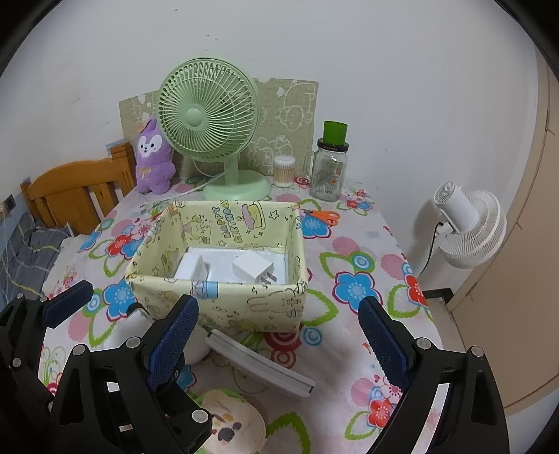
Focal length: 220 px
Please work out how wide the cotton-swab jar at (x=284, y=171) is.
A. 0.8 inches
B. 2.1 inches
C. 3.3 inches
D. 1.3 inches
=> B
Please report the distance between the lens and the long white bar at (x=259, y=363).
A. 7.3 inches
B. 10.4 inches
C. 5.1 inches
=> A
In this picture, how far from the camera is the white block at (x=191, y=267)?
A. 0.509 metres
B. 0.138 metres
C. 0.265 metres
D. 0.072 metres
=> C
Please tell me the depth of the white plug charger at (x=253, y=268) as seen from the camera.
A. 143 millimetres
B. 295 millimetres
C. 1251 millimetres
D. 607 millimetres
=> B
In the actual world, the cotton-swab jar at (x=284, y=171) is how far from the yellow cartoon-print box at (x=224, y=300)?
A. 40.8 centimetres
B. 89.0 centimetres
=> A
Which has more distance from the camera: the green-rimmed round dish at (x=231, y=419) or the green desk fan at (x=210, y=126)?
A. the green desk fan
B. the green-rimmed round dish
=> A
